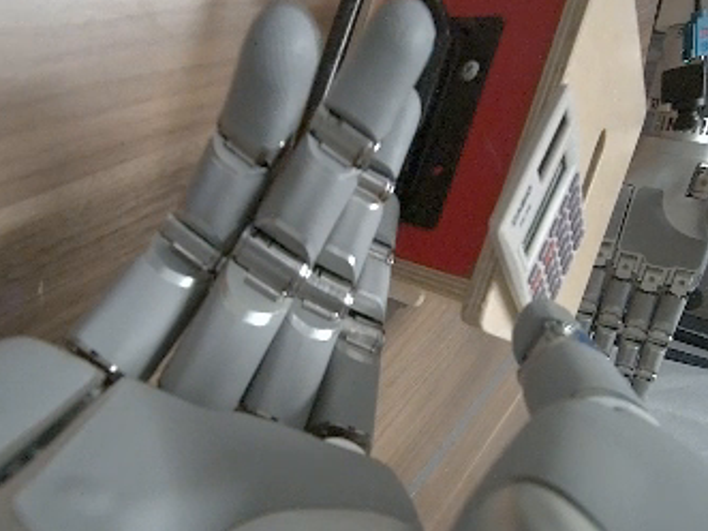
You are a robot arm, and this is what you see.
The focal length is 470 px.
Operator: Please tell me the depth of the spot at column 336, row 138 as seen from the camera. Round it. Tell me briefly.
Robot: About 10cm.
Operator: I need to know: is the spot at column 18, row 135 nearer the camera than the spot at column 289, row 234 is? (Y/N)
Robot: N
Operator: Give the depth of the spot at column 206, row 245 relative to the camera. Round it. Tell me briefly.
Robot: The depth is 9cm.
Operator: Distance of the spot at column 219, row 183 from the lens? Round it. Tell me briefly.
Robot: Roughly 9cm.
Operator: Tell me if the spot at column 480, row 69 is beyond 14cm from the camera. (Y/N)
Robot: Y
Operator: What is the depth value of the spot at column 386, row 377? Round it. Tell me briefly.
Robot: The spot at column 386, row 377 sits about 36cm away.
